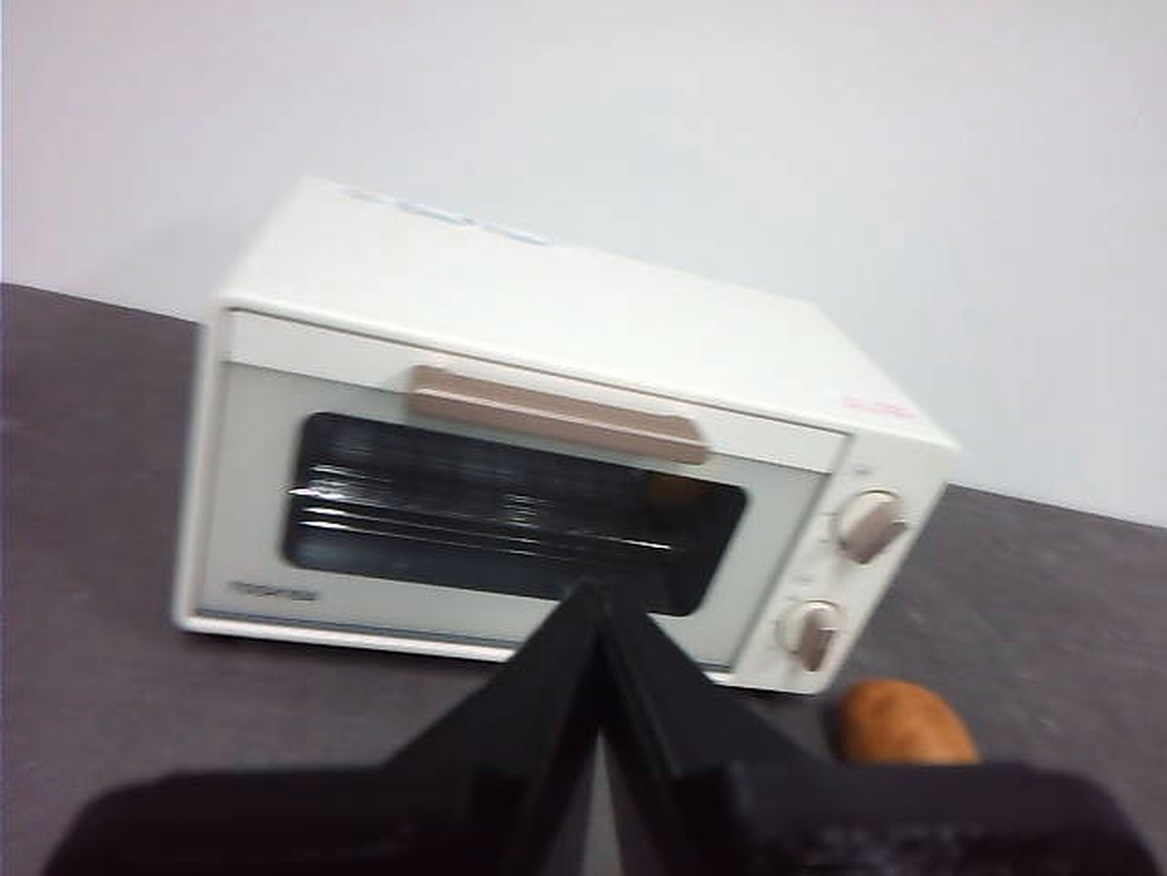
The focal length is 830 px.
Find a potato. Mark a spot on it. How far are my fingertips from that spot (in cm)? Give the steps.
Where the fingertips would meet: at (603, 638), depth ≈ 12.3 cm
Potato: at (905, 723), depth ≈ 45.8 cm
Forward = object depth − fingertip depth = 45.8 − 12.3 = 33.5 cm
Right of the fingertips ≈ 16.9 cm
Down from the fingertips ≈ 12.7 cm
Straight-line distance = √(forward² + right² + down²) = √(33.5² + 16.9² + 12.7²) = 39.6 cm
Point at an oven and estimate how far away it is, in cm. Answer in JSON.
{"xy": [547, 458], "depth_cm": 39.2}
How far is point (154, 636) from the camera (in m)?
0.430
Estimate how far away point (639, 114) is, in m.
0.708
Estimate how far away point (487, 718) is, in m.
0.087
